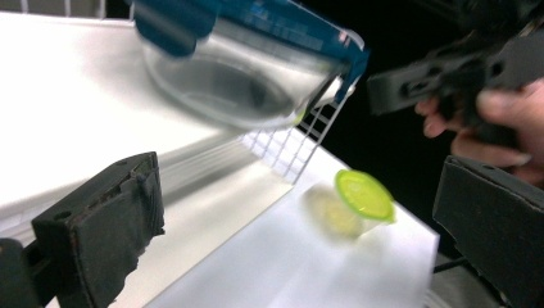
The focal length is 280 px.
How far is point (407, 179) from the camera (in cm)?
111.4
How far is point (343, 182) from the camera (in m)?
0.437
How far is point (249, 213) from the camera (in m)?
0.378
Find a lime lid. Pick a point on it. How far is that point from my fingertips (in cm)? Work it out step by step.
Where the fingertips would meet: at (296, 159), depth ~ 11.2 cm
Lime lid: at (367, 196), depth ~ 43.6 cm
Forward = object depth - fingertip depth = 43.6 - 11.2 = 32.4 cm
Right of the fingertips ~ 14.0 cm
Down from the fingertips ~ 6.5 cm
Total distance = sqrt(forward**2 + right**2 + down**2) = sqrt(32.4**2 + 14.0**2 + 6.5**2) = 35.9 cm
